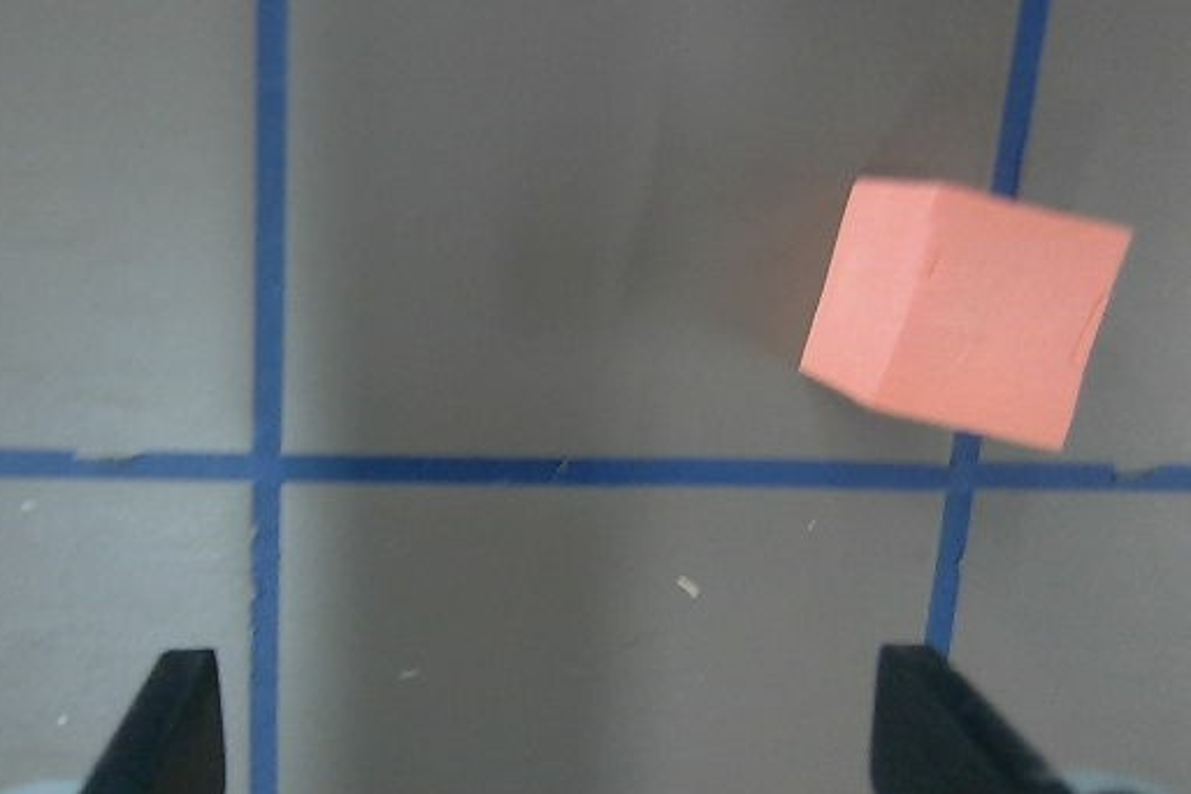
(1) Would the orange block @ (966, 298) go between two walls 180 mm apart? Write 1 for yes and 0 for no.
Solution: 1
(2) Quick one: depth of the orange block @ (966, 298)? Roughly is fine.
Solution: 30 cm.
